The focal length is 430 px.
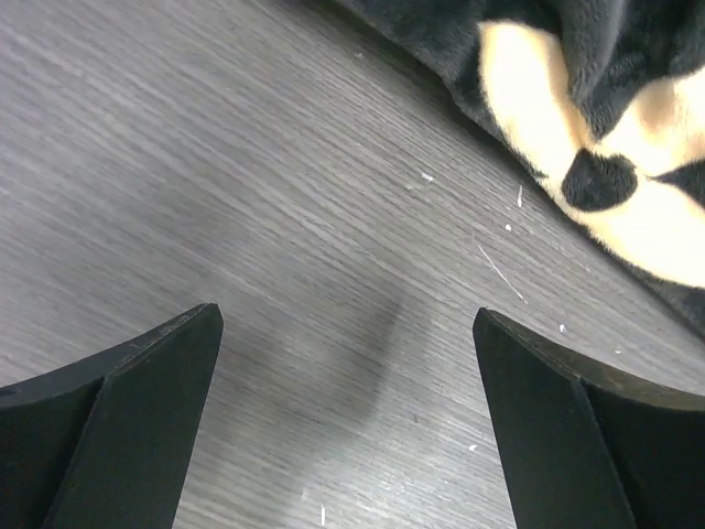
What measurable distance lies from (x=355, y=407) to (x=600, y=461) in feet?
0.361

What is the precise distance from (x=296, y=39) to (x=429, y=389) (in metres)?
0.162

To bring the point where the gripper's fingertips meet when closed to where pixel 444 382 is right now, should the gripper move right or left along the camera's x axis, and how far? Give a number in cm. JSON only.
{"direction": "right", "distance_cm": 4.2}

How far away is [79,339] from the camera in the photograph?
0.149 m

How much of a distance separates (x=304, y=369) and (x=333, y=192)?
7.4 centimetres

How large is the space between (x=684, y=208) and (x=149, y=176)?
21.6 centimetres

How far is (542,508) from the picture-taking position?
9.8 cm

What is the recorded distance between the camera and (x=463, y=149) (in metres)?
0.205

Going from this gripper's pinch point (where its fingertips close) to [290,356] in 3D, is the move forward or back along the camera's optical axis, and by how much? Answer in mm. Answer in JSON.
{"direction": "forward", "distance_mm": 20}

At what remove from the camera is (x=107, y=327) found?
0.152 meters

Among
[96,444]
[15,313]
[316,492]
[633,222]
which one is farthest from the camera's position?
[633,222]

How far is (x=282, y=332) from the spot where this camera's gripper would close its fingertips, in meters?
0.034

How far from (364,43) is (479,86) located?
0.065 metres

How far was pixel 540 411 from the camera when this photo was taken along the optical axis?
9.9 centimetres

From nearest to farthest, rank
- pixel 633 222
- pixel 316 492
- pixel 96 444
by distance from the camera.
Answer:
pixel 96 444
pixel 316 492
pixel 633 222

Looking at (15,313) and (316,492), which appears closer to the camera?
(15,313)

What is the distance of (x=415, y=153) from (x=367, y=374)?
100 mm

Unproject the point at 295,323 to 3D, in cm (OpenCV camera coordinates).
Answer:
(-2.3, 2.3, 17.2)

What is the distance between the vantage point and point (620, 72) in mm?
146

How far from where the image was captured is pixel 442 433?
18.4 centimetres

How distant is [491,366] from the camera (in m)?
0.132

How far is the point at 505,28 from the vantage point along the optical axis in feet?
0.486

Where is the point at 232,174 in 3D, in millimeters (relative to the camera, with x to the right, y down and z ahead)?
(-48, -36, 172)

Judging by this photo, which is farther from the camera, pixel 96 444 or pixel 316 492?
pixel 316 492

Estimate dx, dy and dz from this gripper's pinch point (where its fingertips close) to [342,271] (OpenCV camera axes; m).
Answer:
(-0.002, -0.015, 0.030)

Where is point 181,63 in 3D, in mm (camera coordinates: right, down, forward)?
(-69, -81, 171)

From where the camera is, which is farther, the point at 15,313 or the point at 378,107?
the point at 378,107
